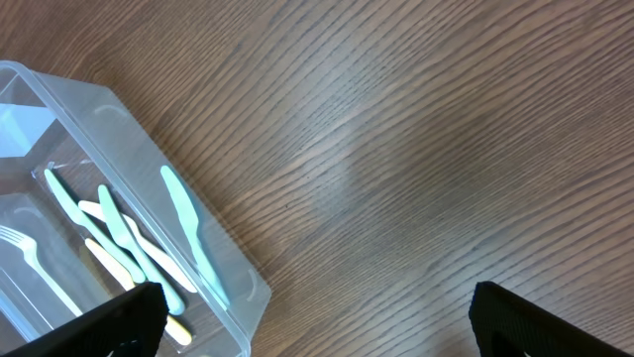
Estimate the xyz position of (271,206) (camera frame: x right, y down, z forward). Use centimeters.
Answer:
(-4.4, 3.0, 33.8)

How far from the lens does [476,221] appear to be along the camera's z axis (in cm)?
29.9

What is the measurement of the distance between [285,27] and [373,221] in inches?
8.07

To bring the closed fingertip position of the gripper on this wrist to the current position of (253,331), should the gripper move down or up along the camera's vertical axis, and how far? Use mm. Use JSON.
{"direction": "down", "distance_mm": 104}

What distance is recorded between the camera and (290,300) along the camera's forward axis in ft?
1.161

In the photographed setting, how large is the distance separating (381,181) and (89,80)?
1.105 ft

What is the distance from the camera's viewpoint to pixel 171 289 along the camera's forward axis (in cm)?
37.2

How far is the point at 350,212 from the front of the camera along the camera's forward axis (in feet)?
1.057

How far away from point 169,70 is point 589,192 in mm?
413

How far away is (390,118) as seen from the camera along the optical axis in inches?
11.73

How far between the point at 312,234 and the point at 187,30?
0.796 ft

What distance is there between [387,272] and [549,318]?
26.6 centimetres

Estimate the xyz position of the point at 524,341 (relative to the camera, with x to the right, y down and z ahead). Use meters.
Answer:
(0.047, 0.037, 0.071)

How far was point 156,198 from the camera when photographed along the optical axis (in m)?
0.296

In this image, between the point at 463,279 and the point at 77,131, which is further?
the point at 463,279

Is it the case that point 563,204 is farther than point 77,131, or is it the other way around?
point 563,204

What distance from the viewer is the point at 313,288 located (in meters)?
0.345

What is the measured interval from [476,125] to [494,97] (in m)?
0.027

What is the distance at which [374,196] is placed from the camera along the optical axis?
31.4 centimetres

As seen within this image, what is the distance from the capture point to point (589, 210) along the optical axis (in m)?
0.278

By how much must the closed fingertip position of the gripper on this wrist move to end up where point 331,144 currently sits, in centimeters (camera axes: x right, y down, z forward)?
(1.7, -6.7, 21.9)

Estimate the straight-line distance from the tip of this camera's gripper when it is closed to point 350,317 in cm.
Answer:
27.7

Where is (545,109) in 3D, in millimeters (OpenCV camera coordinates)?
(197, -58, 271)

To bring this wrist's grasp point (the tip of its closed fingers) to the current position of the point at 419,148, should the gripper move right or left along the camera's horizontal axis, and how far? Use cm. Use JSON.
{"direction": "right", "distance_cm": 9.8}

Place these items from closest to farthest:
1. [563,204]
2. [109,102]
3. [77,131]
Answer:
[77,131] → [563,204] → [109,102]

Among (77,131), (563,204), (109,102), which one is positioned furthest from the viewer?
(109,102)

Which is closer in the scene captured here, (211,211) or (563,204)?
(563,204)
